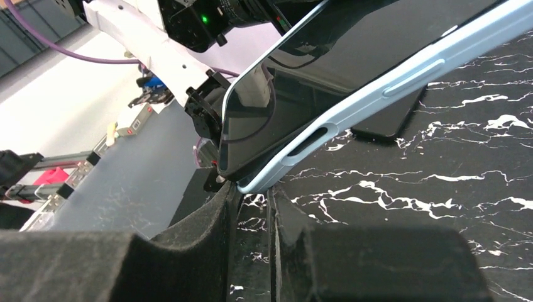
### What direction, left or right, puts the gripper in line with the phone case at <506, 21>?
right

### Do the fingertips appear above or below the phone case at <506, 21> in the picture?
below

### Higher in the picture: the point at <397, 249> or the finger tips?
the finger tips

